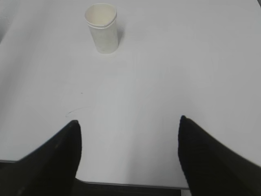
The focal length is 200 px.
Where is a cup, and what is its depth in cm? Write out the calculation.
Location: (102, 27)
Edges: (89, 29), (116, 27)
Size in pixels = sqrt((116 - 89)^2 + (29 - 27)^2) = 27 px
Physical size ≈ 5.7 cm
Depth = focal length * physical size / size in pixels = 200 * 5.7 / 27 = 42.2 cm
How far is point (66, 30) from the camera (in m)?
0.525
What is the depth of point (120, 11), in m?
0.558
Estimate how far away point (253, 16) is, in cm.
51.0
